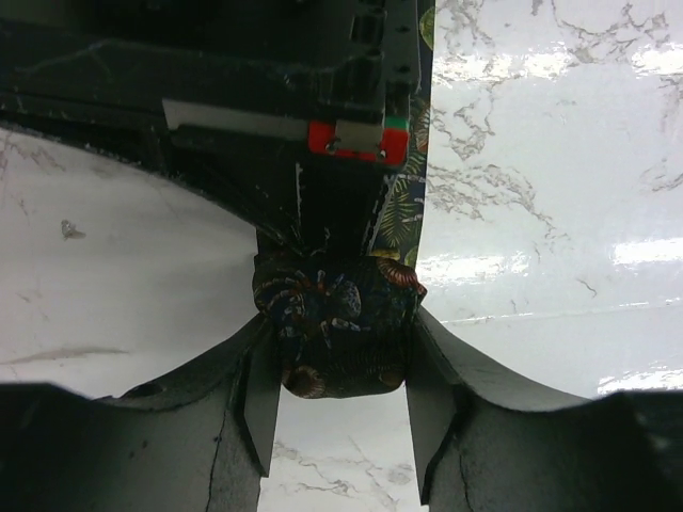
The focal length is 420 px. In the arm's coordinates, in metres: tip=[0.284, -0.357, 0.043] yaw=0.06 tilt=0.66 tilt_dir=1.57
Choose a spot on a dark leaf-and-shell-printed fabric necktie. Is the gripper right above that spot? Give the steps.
Dark leaf-and-shell-printed fabric necktie: pixel (343, 314)
Spot straight below the gripper: (343, 310)
Offset right in the image ≈ -0.001 m
Offset up in the image ≈ 0.010 m
Image right, in the arm's axes = (cos(yaw), sin(yaw)) = (cos(0.06), sin(0.06)) = (0.998, 0.060)
Image up, in the arm's axes = (-sin(yaw), cos(yaw)) = (-0.060, 0.998)
Move = offset right * image right + offset up * image up = -0.001 * (0.998, 0.060) + 0.010 * (-0.060, 0.998) = (-0.002, 0.010) m
Goal = tip + move = (0.284, -0.357) + (-0.002, 0.010) = (0.282, -0.347) m
Distance to move = sqrt((-0.002)^2 + 0.010^2) = 0.010 m
Lined up (within 0.02 m)? 0.010 < 0.02, so yes
